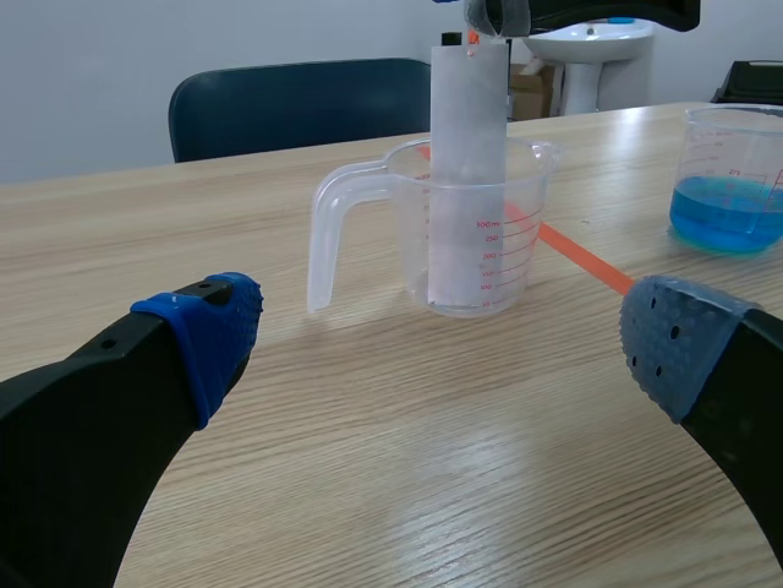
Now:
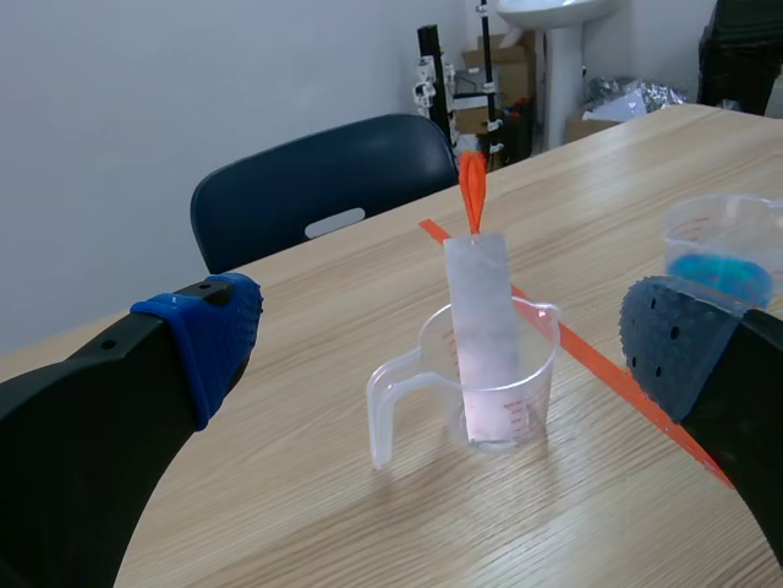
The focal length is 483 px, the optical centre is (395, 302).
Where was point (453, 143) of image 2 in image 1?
hidden
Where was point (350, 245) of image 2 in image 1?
[333, 154]
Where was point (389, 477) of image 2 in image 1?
[323, 326]
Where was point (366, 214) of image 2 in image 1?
hidden
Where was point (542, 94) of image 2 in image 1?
hidden
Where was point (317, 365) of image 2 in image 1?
[268, 232]
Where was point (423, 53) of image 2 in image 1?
hidden
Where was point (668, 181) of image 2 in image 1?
[680, 147]
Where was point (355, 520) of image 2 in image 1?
[269, 358]
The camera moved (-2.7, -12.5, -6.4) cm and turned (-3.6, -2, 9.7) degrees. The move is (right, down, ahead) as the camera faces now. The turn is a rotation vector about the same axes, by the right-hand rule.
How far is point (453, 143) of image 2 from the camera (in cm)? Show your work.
Match in image 1: hidden, so can't triangulate
Estimated depth ≈ 223.1 cm
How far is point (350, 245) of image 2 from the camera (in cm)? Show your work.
Match in image 1: (333, 154)
Lens distortion: small
Corrected for the turn = (333, 154) rotated by (3.6, 2, -9.7) degrees = (322, 133)
Disparity in y = 133 − 245 = -112 px
Pixels from centre = 133 − 302 = -169 px
Depth = (focal length × move down − pixels from centre × move ahead) / disparity = (483 × (-12.5) − (-169) × (-6.4)) / (-112) = (-6037.5 − 1081.6) / (-112) = -7119.1 / (-112) = 63.6 cm
